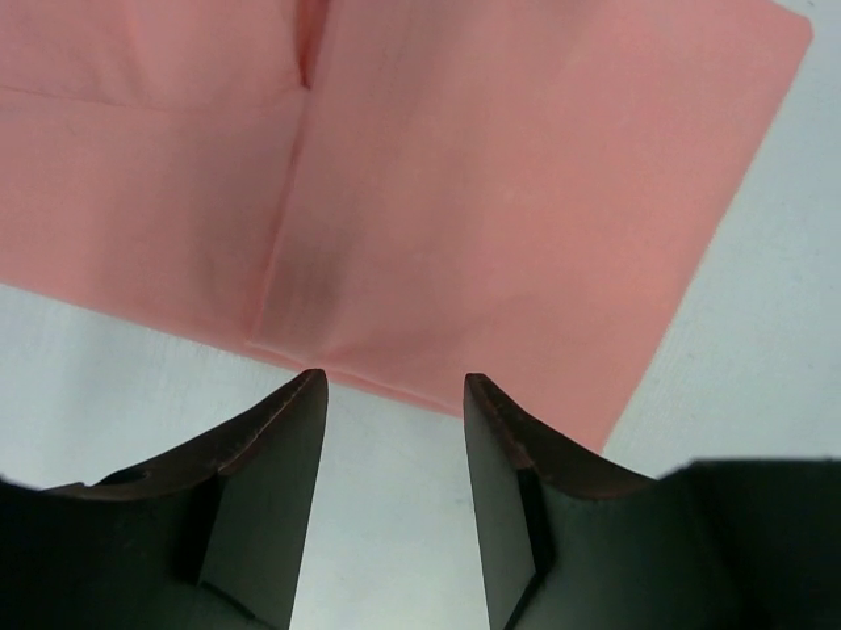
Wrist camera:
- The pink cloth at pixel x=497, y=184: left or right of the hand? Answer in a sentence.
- The pink cloth at pixel x=497, y=184 is positioned to the gripper's right.
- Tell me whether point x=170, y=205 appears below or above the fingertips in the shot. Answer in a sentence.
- Point x=170, y=205 appears above the fingertips in the shot.
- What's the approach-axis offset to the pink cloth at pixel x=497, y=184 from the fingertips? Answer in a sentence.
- Depth-wise, along the approach, the pink cloth at pixel x=497, y=184 lies in front of the fingers by 111 mm.
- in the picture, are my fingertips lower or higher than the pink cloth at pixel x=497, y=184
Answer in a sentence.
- In the picture, the fingertips appear lower than the pink cloth at pixel x=497, y=184.
